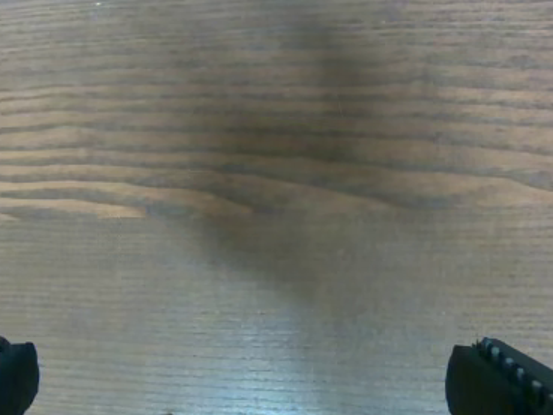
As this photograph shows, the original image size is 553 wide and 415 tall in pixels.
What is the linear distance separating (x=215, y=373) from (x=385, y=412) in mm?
83

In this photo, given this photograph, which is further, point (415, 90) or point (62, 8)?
point (62, 8)

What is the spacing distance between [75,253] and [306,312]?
128 millimetres

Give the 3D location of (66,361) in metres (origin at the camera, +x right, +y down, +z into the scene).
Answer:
(-0.110, 0.081, 0.249)

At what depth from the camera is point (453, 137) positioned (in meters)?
0.26

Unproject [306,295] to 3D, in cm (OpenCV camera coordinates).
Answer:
(1.4, 4.4, 24.7)

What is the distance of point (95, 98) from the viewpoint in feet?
0.91

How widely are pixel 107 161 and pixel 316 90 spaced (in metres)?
0.12

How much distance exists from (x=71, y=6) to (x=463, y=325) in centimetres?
28.8

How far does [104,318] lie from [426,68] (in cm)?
21.8

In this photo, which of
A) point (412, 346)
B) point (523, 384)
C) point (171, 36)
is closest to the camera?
point (523, 384)

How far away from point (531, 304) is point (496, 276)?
20mm

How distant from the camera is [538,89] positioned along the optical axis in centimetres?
25.8

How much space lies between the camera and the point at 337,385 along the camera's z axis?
0.778 ft

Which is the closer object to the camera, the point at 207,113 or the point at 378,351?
the point at 378,351

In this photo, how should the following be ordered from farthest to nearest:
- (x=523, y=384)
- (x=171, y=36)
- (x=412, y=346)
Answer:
(x=171, y=36)
(x=412, y=346)
(x=523, y=384)

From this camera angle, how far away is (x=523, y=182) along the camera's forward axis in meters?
0.25

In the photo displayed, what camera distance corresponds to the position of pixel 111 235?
0.26 metres

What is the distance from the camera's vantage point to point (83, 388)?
246 millimetres

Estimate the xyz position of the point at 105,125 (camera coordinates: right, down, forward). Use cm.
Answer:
(-9.9, -4.8, 27.4)

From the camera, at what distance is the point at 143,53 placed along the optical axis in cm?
28.1

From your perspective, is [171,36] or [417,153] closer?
[417,153]

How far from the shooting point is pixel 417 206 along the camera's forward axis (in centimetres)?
25.1
